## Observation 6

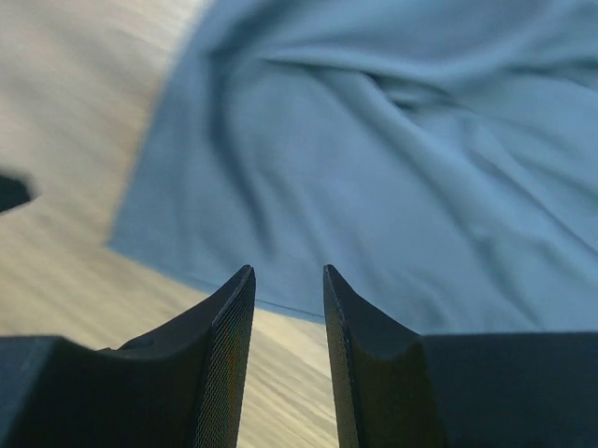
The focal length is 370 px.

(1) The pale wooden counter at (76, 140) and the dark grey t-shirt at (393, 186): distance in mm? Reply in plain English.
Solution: Around 208 millimetres, point to point.
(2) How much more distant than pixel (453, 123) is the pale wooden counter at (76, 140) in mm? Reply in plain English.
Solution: By about 34 millimetres.
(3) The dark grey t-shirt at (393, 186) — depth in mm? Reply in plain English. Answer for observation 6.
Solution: The depth is 216 millimetres.
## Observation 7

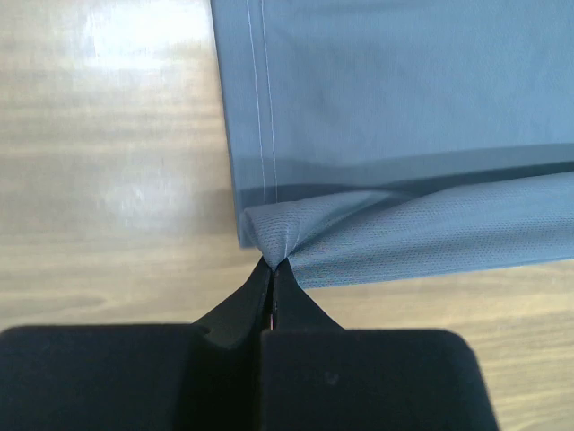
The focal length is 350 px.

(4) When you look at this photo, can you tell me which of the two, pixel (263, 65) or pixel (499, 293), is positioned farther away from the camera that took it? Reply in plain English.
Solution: Farther: pixel (499, 293)
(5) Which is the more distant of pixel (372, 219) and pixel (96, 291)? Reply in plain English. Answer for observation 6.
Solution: That would be pixel (96, 291).
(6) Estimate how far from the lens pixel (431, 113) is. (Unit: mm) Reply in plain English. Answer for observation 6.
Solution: Maybe 208 millimetres.
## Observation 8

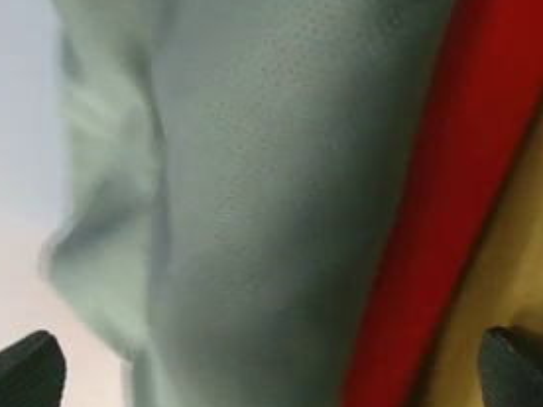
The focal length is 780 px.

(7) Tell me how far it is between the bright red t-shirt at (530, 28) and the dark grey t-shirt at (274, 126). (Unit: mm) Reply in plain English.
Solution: About 45 millimetres.
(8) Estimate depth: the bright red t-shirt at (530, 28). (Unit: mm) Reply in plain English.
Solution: Roughly 126 millimetres from the viewpoint.
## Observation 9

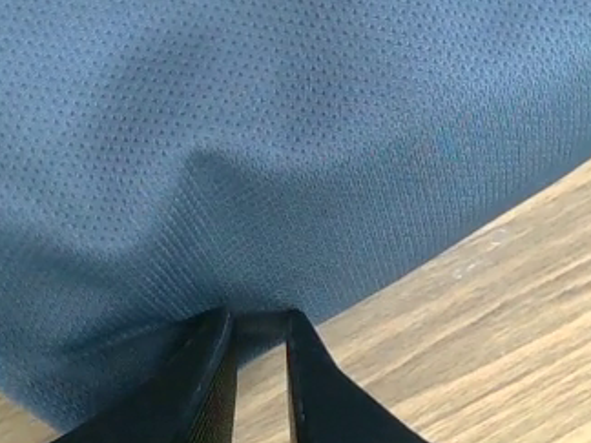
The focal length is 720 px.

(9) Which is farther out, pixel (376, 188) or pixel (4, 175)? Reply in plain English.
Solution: Probably pixel (376, 188).
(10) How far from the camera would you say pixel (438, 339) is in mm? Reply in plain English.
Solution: The camera is 178 millimetres from pixel (438, 339).
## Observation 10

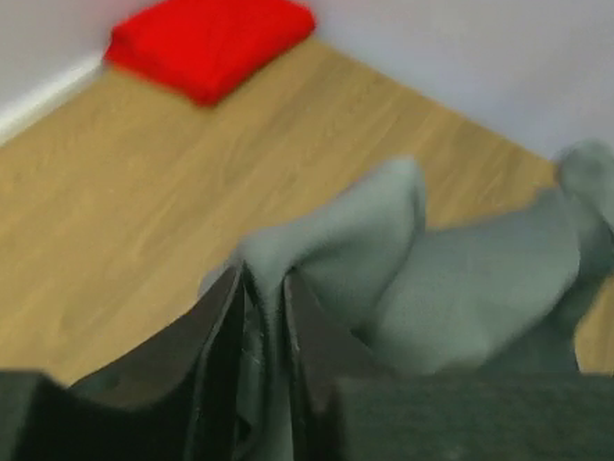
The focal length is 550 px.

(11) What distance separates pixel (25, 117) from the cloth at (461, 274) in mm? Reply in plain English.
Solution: approx 635 millimetres
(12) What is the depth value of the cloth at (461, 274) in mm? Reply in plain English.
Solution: 171 millimetres from the camera.
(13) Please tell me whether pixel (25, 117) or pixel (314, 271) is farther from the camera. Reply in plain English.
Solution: Pixel (25, 117) is farther.
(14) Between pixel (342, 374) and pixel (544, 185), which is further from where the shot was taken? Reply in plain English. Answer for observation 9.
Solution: Pixel (544, 185) is further away.
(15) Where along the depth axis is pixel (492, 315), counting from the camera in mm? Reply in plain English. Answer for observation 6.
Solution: Its depth is about 219 millimetres.
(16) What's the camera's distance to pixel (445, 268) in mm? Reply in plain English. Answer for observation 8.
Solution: It's 153 millimetres away.
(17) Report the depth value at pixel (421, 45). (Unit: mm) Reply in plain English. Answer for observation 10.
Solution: 782 millimetres from the camera.
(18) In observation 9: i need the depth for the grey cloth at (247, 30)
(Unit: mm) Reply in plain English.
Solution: About 112 millimetres from the camera.
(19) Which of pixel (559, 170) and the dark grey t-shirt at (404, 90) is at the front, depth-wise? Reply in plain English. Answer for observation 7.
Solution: That would be the dark grey t-shirt at (404, 90).
